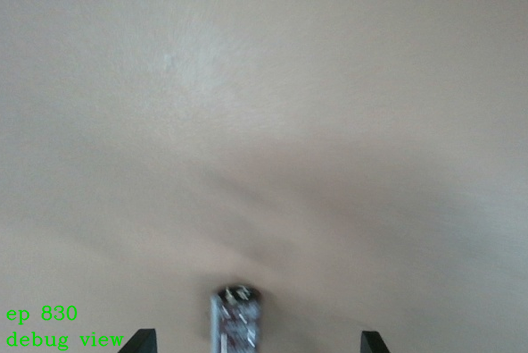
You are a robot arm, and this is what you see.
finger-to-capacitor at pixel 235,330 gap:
43 mm
